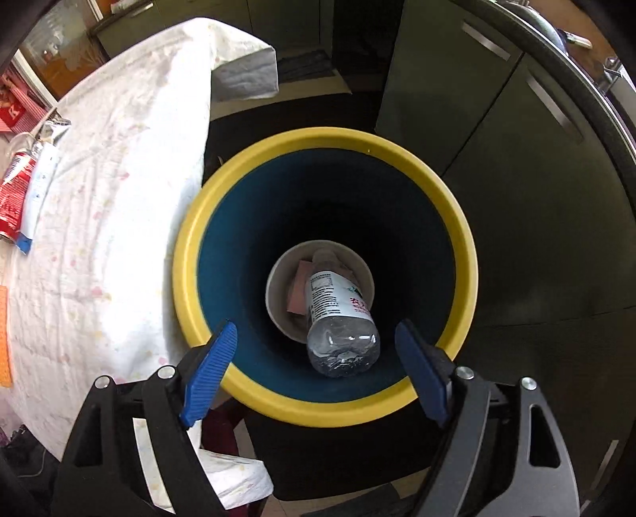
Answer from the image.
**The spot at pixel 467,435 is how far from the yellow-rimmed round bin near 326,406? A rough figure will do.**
12 cm

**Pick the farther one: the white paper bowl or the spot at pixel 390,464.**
the spot at pixel 390,464

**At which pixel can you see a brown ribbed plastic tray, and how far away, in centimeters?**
not visible

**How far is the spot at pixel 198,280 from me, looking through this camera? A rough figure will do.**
17 cm

